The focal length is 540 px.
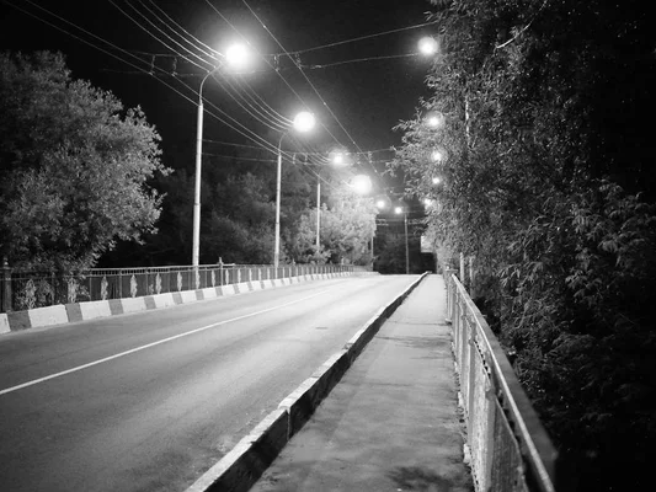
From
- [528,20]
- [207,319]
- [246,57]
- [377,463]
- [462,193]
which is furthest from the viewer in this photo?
[246,57]

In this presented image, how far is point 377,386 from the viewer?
27.5ft

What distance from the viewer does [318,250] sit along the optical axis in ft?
165

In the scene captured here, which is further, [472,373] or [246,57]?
[246,57]

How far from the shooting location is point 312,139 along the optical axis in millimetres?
64654

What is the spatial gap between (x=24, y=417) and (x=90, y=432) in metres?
1.06

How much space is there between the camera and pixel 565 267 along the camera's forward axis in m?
7.40

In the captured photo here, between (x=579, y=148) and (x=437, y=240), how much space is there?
278 inches

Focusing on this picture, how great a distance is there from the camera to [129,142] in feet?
61.3

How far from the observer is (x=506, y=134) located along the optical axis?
28.3ft

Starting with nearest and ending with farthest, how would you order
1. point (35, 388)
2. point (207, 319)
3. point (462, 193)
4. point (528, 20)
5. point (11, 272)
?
point (528, 20) < point (35, 388) < point (462, 193) < point (11, 272) < point (207, 319)

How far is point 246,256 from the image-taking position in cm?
5085

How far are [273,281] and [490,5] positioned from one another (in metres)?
29.1

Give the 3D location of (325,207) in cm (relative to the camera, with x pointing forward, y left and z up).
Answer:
(5985, 27, 430)

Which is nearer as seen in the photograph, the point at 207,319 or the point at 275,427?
the point at 275,427

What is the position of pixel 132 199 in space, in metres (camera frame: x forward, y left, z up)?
(18.26, 6.59, 1.56)

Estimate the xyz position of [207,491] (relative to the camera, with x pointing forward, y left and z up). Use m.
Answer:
(3.83, 0.85, -1.74)

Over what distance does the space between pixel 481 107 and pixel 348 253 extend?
6334 centimetres

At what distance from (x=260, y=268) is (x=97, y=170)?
17091 mm

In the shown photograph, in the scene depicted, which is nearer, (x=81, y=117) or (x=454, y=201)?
(x=454, y=201)

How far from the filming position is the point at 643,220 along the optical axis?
19.5ft

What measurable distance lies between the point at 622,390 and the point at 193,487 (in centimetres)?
483

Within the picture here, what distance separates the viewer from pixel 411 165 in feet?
43.6
